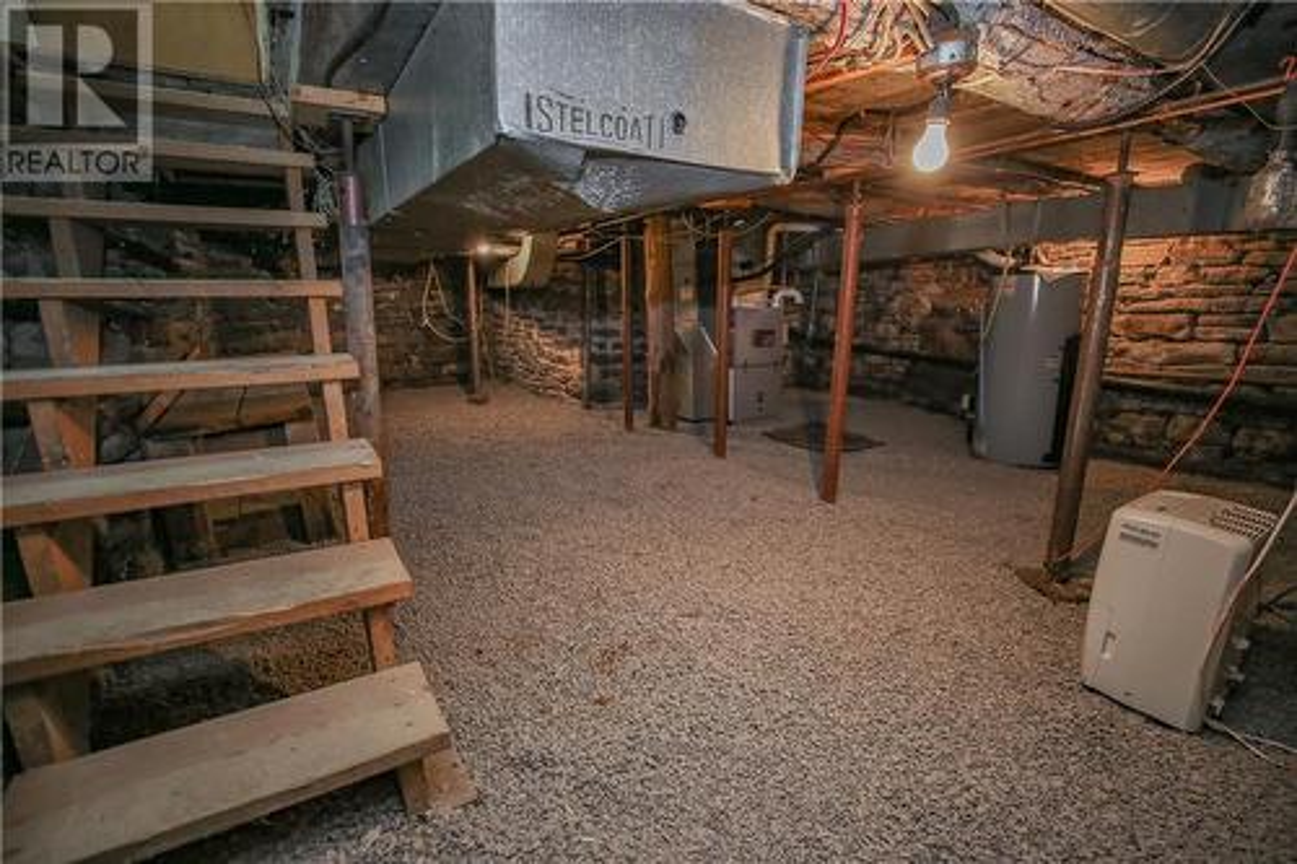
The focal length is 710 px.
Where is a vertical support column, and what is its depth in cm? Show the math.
Pixel: (1093, 361)
Edge pixels: (1057, 574), (1129, 133)
Size in pixels = √((1129 - 1057)² + (574 - 133)²) = 447 px
Physical size ≈ 174.1 cm
Distance = focal length × physical size / size in pixels = 710 × 174.1 / 447 = 276.5 cm
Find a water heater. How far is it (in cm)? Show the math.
Pixel: (1025, 369)
Edge pixels: (1010, 463), (1044, 276)
Size in pixels = √((1044 - 1010)² + (463 - 276)²) = 190 px
Physical size ≈ 124.0 cm
Distance = focal length × physical size / size in pixels = 710 × 124.0 / 190 = 463.4 cm
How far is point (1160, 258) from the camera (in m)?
4.58
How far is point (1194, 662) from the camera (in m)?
2.08
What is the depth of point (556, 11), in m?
1.41
